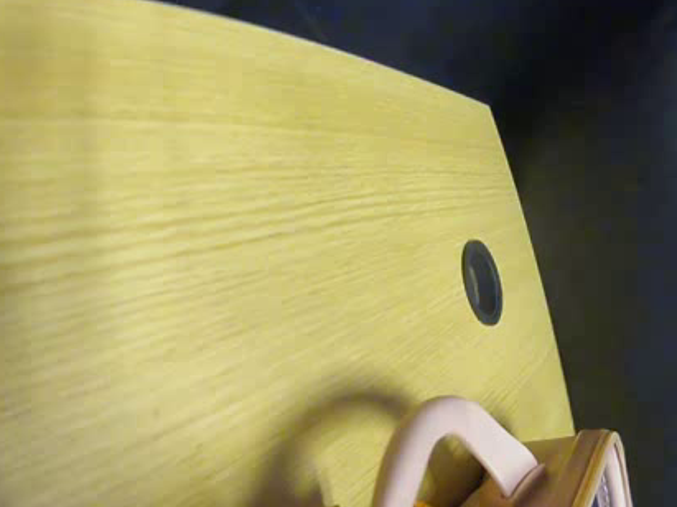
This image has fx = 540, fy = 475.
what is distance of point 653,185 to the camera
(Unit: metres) Around 0.298 metres.
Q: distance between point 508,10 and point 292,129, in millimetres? Somewhere around 248 millimetres.
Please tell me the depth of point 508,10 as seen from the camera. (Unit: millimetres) It's roughly 323 millimetres from the lens.
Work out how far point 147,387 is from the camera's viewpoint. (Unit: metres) It's 0.114 metres away.
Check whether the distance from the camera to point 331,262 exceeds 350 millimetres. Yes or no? no
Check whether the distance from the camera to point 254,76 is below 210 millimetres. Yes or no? yes
